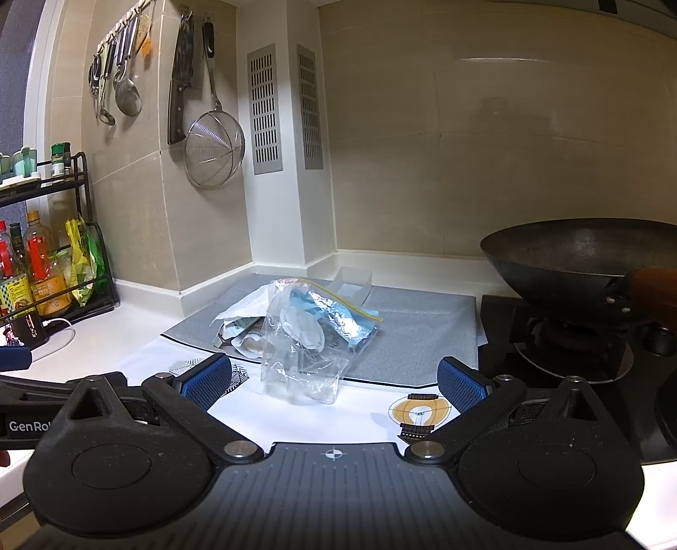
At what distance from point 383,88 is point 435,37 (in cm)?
18.1

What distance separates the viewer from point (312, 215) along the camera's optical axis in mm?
691

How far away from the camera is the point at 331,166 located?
2.406 feet

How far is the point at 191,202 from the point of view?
0.56 meters

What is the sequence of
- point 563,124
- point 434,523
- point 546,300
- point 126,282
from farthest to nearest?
point 126,282 > point 563,124 > point 546,300 > point 434,523

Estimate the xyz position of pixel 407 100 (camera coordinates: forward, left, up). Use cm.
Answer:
(60.5, -15.6, 40.3)

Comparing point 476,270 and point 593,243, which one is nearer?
point 593,243

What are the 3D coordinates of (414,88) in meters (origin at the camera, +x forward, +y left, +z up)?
(0.587, -0.172, 0.430)

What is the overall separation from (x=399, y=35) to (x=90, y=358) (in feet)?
3.02

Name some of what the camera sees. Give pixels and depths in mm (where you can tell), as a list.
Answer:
- clear tray (353,281)
- grey mat (419,334): 455 mm
- dark wok (584,254): 421 mm
- clear plastic bag (300,364)
- blue zip pouch (347,317): 438 mm

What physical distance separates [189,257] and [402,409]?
0.48 metres

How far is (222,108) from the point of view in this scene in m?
0.58

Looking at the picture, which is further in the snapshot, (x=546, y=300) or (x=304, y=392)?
(x=304, y=392)

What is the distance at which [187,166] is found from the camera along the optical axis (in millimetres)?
525

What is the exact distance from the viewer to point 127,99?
0.45 m

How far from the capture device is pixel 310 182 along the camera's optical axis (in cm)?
67.0

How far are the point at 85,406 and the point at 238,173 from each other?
0.68 meters

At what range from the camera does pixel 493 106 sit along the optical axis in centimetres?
52.9
